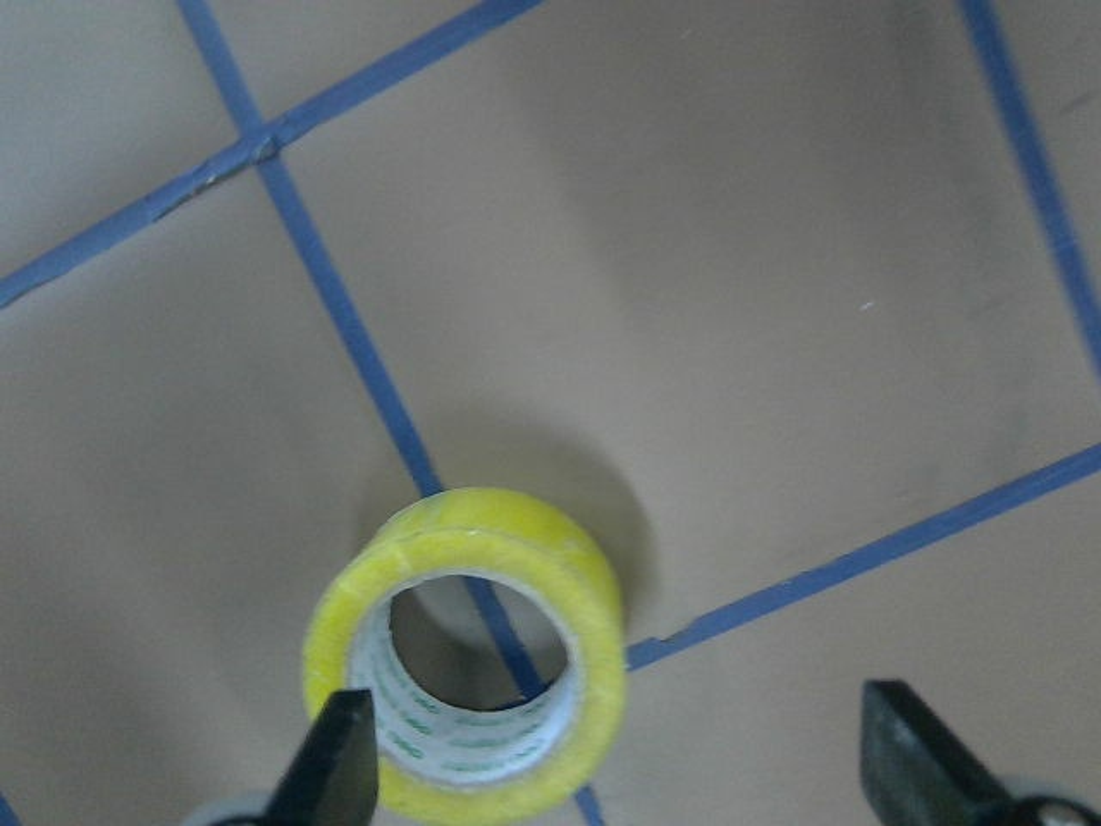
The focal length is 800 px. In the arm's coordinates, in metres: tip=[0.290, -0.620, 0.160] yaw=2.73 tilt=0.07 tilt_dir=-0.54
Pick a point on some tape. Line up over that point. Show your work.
Tape: at (456, 766)
Where the gripper would land: (611, 521)
Offset right in the image ≈ -0.057 m
Offset up in the image ≈ -0.083 m
Image right, in the arm's axes = (cos(yaw), sin(yaw)) = (cos(2.73), sin(2.73)) = (-0.916, 0.400)
Image up, in the arm's axes = (-sin(yaw), cos(yaw)) = (-0.400, -0.916)
Move = offset right · image right + offset up · image up = -0.057 · (-0.916, 0.400) + (-0.083) · (-0.400, -0.916) = (0.085, 0.053) m
New position = tip + move = (0.290, -0.620) + (0.085, 0.053) = (0.375, -0.567) m
Distance to move = √(0.085² + 0.053²) = 0.100 m
Lined up to begin with (within 0.02 m)? 0.100 ≥ 0.02, so no
